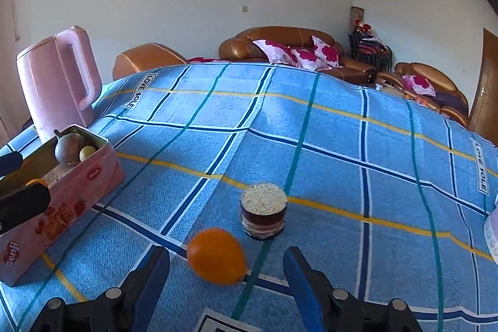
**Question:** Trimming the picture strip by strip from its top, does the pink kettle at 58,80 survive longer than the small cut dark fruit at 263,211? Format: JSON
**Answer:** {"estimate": "no"}

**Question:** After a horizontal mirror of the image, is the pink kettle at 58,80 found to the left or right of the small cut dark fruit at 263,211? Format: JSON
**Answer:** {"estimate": "right"}

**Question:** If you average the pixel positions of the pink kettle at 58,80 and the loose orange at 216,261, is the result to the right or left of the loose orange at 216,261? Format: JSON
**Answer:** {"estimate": "left"}

